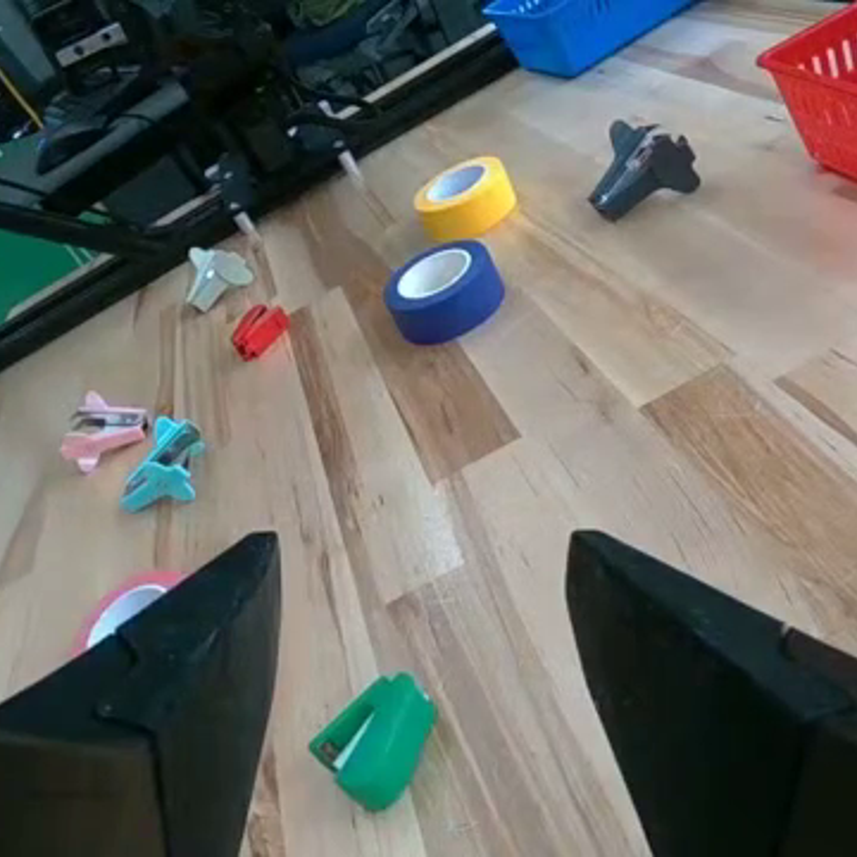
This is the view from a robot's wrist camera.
* **estimated depth of the yellow roll @ (467, 198):** 47.1 cm.
* **breadth of the yellow roll @ (467, 198):** 6.0 cm.
* **width across the blue tape roll @ (446, 289):** 5.8 cm.
